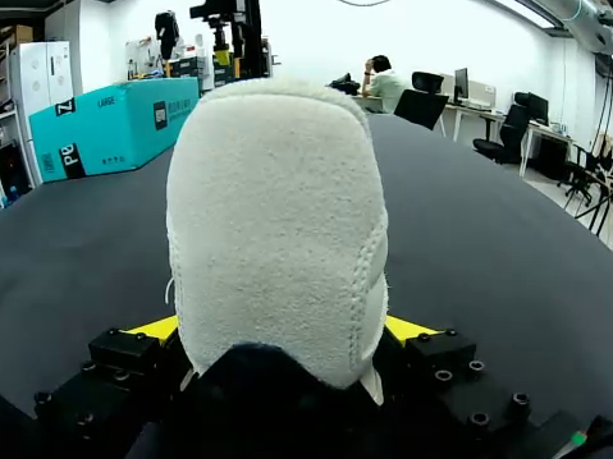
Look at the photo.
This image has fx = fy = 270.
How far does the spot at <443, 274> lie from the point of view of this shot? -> Roughly 18.0 cm from the viewpoint.
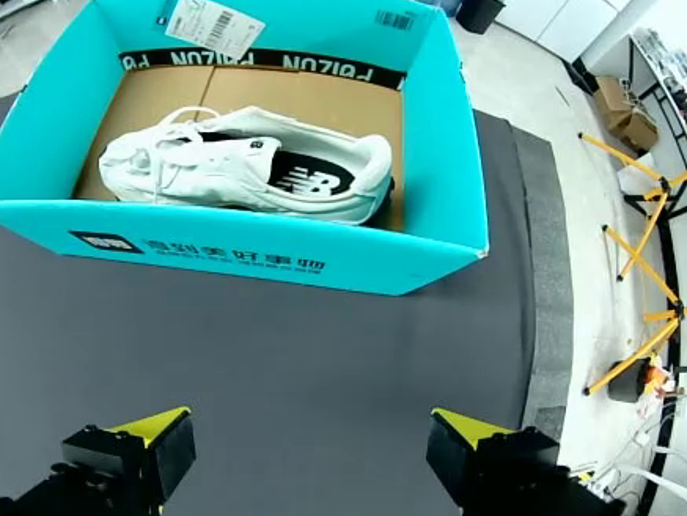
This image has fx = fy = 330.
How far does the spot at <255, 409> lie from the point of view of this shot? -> Roughly 28.3 cm from the viewpoint.
